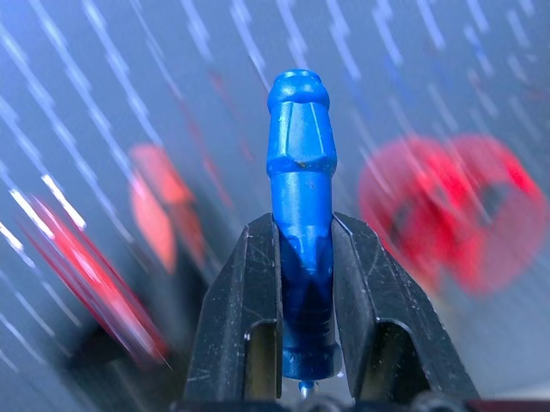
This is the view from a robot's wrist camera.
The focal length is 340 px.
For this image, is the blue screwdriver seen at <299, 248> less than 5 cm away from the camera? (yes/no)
no
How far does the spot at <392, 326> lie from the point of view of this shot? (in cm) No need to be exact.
The camera is 6 cm from the spot at <392, 326>.
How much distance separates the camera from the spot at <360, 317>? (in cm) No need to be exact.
7 cm from the camera.
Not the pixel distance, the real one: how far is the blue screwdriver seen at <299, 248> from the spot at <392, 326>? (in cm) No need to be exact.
Estimated: 3 cm.
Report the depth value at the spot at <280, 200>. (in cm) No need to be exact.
Roughly 9 cm.
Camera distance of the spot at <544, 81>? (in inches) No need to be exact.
Looks like 8 in.
